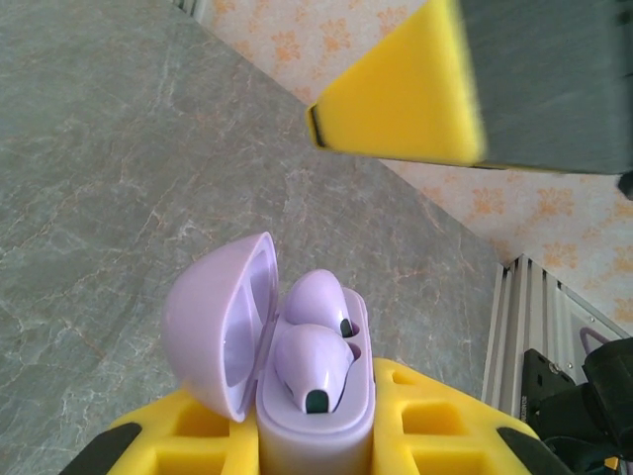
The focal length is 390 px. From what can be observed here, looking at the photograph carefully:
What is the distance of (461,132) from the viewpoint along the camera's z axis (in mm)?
79

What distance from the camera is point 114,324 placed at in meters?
0.275

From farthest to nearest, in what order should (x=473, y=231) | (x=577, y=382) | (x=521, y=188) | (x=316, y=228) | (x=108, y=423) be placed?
(x=473, y=231) > (x=521, y=188) > (x=577, y=382) > (x=316, y=228) > (x=108, y=423)

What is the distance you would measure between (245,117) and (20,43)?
0.832 ft

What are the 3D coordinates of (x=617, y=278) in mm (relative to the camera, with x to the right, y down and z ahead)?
(475, 62, 599)

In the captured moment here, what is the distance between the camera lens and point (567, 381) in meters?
0.470

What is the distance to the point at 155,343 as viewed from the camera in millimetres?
280

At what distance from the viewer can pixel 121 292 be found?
0.959 ft

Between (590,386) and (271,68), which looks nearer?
(590,386)

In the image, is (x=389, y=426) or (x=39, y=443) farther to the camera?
(x=39, y=443)

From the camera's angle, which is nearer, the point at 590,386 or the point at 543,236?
the point at 590,386

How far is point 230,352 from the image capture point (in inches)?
2.48

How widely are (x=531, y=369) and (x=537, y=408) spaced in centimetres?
5.6

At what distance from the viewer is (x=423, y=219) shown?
1.867 ft

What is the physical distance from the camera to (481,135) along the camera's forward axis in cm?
7.9

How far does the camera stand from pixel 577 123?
0.079 m

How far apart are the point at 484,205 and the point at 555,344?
235 mm

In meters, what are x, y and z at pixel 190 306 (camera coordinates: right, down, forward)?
(-0.020, 0.011, 0.064)

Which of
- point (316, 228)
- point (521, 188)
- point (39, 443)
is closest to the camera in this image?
point (39, 443)

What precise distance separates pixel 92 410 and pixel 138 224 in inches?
6.16

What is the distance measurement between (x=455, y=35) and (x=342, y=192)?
44.1 cm

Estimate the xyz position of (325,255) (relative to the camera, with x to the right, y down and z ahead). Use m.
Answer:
(0.015, 0.019, 0.422)

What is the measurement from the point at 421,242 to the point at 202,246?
0.304m
